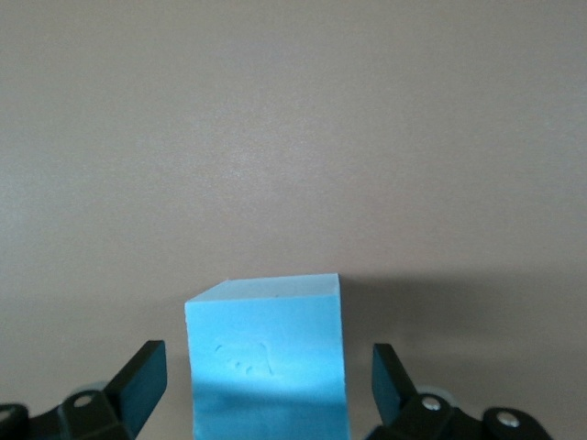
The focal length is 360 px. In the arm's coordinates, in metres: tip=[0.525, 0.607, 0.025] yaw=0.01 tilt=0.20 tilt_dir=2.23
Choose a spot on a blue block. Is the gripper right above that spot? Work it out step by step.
Blue block: pixel (268, 362)
Spot straight below the gripper: (272, 350)
Error right in the picture ≈ 0.003 m
Error up in the picture ≈ 0.004 m
Picture right, in the arm's axes = (cos(yaw), sin(yaw)) = (cos(0.01), sin(0.01)) = (1.000, 0.010)
Picture up, in the arm's axes = (-sin(yaw), cos(yaw)) = (-0.010, 1.000)
Move = error right * picture right + error up * picture up = 0.003 * (1.000, 0.010) + 0.004 * (-0.010, 1.000) = (0.003, 0.004) m
Goal = tip + move = (0.525, 0.607) + (0.003, 0.004) = (0.528, 0.611) m
Distance to move = sqrt(0.003^2 + 0.004^2) = 0.005 m
Lined up (within 0.02 m)? 0.005 < 0.02, so yes
